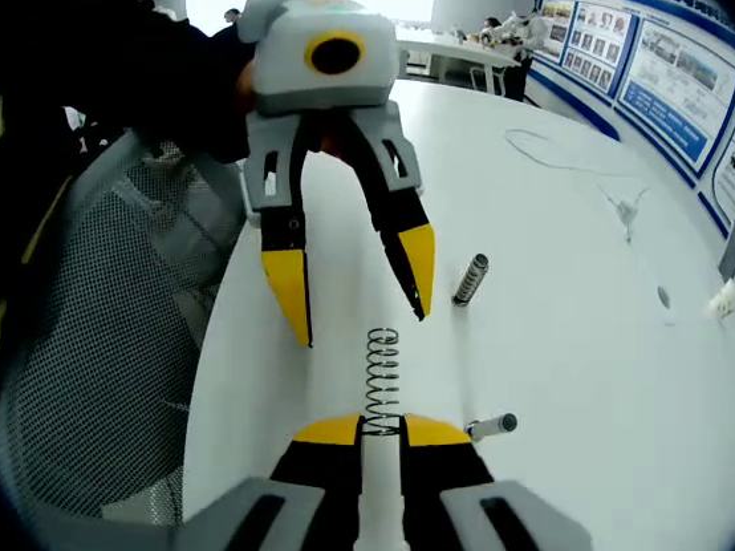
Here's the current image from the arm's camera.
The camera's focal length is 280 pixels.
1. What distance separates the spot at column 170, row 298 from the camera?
225 mm.
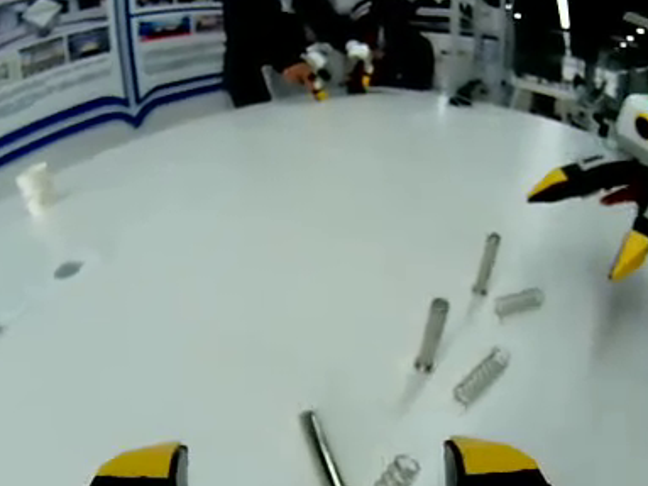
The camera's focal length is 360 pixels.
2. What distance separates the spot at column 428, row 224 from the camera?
413 mm.
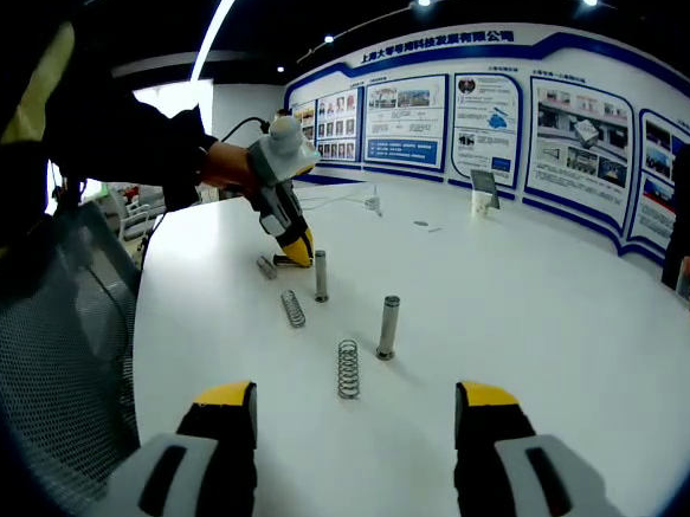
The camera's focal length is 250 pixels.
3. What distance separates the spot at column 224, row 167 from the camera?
268 mm.
